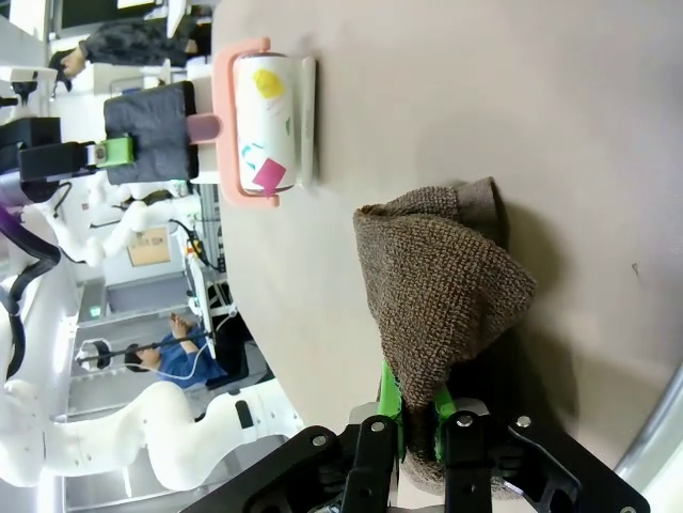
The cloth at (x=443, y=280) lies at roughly 11.5 cm from the camera.
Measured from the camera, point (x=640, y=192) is 9.7 cm away.
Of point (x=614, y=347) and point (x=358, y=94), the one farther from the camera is point (x=358, y=94).
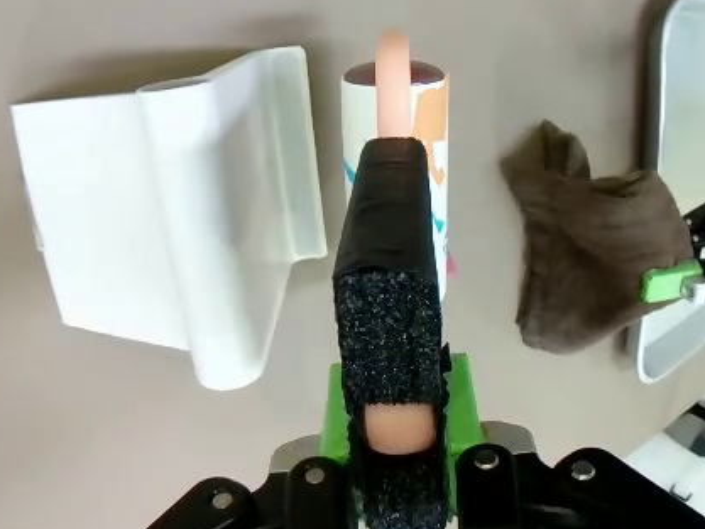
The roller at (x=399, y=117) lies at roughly 19.5 cm from the camera.
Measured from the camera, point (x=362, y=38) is 29.9 cm away.
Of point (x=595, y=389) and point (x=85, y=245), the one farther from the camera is point (x=595, y=389).
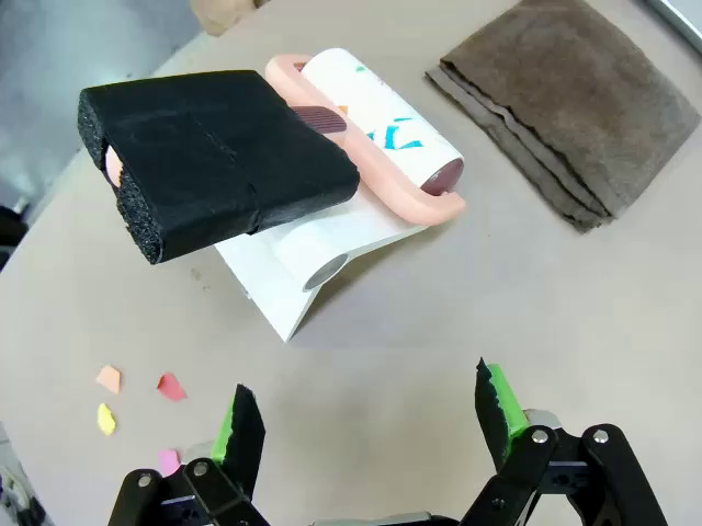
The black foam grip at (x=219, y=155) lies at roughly 11.8 cm from the camera.
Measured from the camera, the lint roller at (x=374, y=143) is 18.3 cm away.
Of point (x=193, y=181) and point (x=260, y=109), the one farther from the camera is point (x=260, y=109).
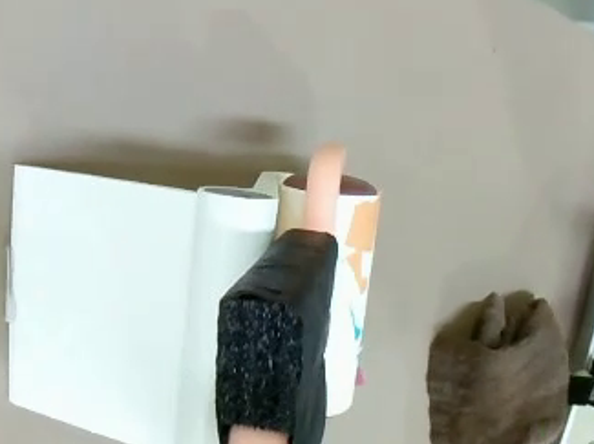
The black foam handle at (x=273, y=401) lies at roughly 14.6 cm from the camera.
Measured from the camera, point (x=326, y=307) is 17.6 cm away.
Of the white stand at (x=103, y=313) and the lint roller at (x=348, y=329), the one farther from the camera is the lint roller.
